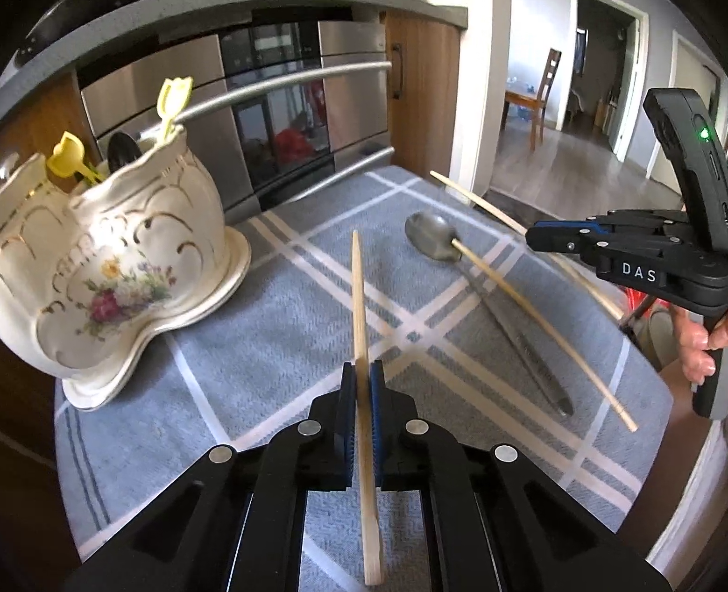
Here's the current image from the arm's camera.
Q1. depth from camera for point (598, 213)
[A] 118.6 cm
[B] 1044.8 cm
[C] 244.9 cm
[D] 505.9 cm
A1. A

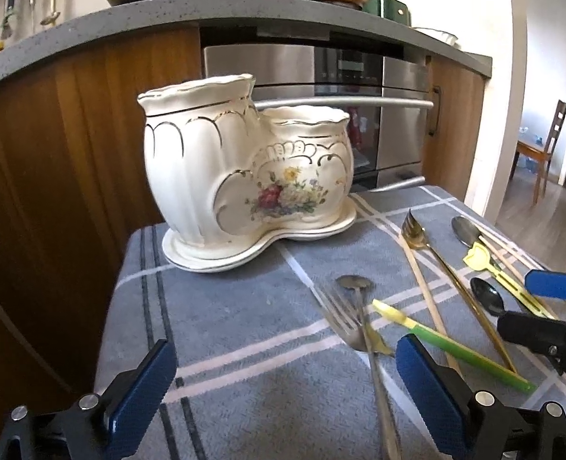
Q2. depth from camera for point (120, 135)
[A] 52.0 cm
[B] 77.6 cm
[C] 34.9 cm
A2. C

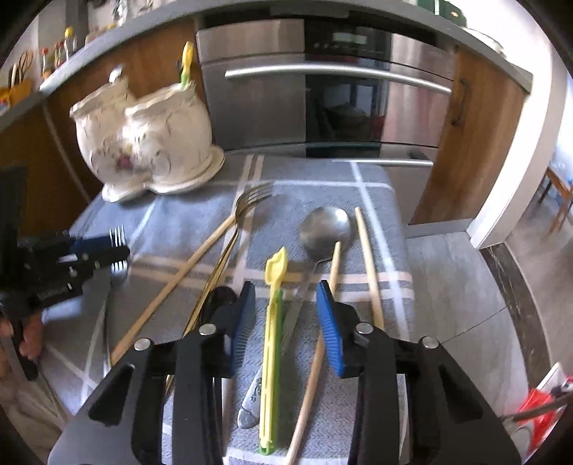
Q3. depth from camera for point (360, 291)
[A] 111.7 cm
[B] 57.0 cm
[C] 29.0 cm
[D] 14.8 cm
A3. D

